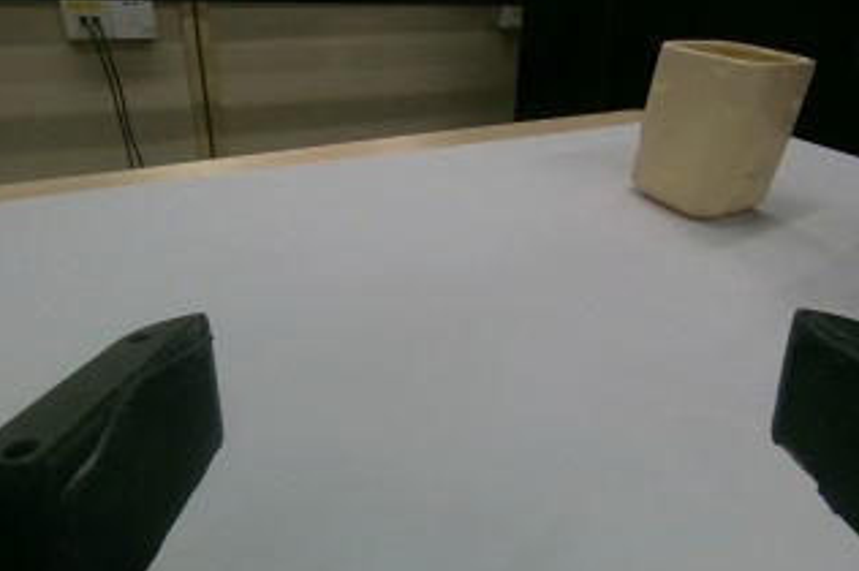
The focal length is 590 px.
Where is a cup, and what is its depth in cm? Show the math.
Position in the image: (727, 88)
Edges: (645, 111), (785, 146)
Size in pixels = sqrt((785 - 645)**2 + (146 - 111)**2) = 144 px
True size ~ 9.8 cm
Depth = focal length * true size / size in pixels = 590 * 9.8 / 144 = 40.2 cm
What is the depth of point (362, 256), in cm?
33.9
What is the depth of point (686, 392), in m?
0.257
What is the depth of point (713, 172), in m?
0.399
